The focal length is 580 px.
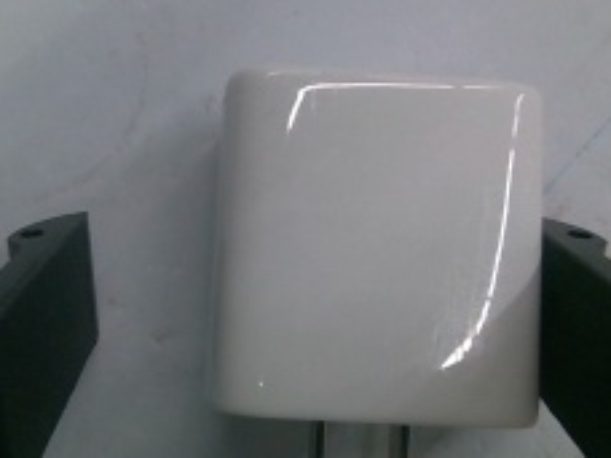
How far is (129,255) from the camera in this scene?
101 millimetres

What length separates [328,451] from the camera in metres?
0.10

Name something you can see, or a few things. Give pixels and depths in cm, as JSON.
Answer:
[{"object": "white plug adapter", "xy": [371, 245], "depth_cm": 8.4}]

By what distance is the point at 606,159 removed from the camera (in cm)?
11.5

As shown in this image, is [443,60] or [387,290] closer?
[387,290]

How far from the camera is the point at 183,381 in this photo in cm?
9.9

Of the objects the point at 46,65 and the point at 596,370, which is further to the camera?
the point at 46,65

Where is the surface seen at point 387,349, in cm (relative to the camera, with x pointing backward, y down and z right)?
(-8.3, 1.7, 1.1)

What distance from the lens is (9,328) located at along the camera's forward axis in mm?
63

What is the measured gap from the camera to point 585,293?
77 millimetres

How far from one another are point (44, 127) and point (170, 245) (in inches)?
1.24

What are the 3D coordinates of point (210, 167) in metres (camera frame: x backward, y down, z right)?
(-0.105, -0.011, -0.017)

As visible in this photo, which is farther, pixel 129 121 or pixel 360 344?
pixel 129 121

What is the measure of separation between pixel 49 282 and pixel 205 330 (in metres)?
0.03

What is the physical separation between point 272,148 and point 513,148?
34 mm

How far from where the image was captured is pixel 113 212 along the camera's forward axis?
101 mm

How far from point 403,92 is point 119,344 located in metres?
0.06

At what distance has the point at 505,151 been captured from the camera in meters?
0.09
